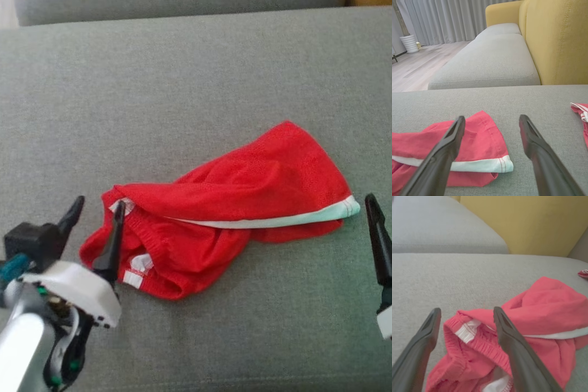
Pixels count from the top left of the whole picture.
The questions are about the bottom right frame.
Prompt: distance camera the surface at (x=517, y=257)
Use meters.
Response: 0.457 m

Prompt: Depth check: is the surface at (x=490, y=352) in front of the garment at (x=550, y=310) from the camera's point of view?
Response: yes

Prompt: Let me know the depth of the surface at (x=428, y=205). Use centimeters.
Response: 75.2 cm

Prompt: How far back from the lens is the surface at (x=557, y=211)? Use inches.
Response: 22.0 in

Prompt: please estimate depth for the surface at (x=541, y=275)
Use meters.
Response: 0.376 m

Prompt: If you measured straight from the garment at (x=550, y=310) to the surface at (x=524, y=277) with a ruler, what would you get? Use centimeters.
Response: 18.5 cm

